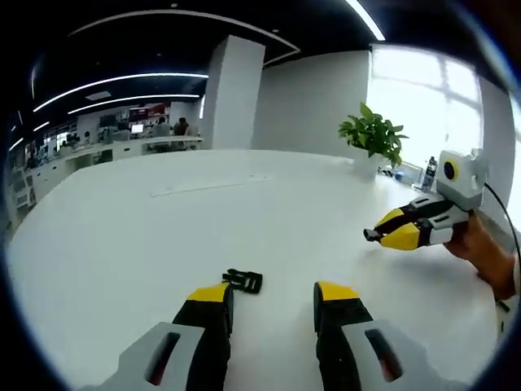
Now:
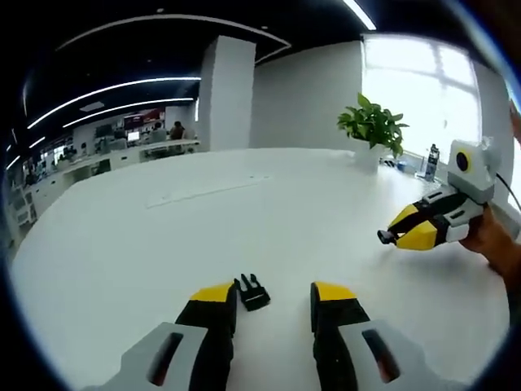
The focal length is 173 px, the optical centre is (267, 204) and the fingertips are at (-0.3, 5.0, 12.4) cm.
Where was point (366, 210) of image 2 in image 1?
[361, 215]
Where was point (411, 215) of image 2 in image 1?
[397, 217]
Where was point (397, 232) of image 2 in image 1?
[383, 232]
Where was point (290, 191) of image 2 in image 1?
[287, 191]
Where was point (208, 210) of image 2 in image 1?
[209, 202]
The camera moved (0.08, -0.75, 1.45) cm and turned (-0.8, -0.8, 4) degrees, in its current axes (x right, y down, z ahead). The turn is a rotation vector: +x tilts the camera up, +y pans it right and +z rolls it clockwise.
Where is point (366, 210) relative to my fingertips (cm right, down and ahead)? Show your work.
Match in image 1: (361, 215)
Lens distortion: too large to triangulate
Depth by eye ≈ 26.7 cm
Right of the camera ≈ 17.2 cm
Down from the camera ≈ 1.1 cm
Offset = (right, down, depth) - fingertips = (17.2, 1.1, 26.7) - (-0.3, 5.0, 12.4) = (17.5, -3.9, 14.3) cm
Between the fingers? no
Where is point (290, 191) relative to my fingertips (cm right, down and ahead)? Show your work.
Match in image 1: (287, 191)
Lens distortion: small
With the camera's turn undone = (287, 191) rotated by (0.8, 0.8, -4) degrees = (288, 187)
Parallax in y = 187 - 191 = -4 px, too small to triangulate
Depth by eye ≈ 32.4 cm
Right of the camera = (x - centre x) · depth / focal length = (290 - 267) · 32.4 / 173 = 4.3 cm
Down from the camera = (y - centre y) · depth / focal length = (191 - 204) · 32.4 / 173 = -2.4 cm
Offset = (right, down, depth) - fingertips = (4.3, -2.4, 32.4) - (-0.3, 5.0, 12.4) = (4.6, -7.4, 20.0) cm
Between the fingers? no
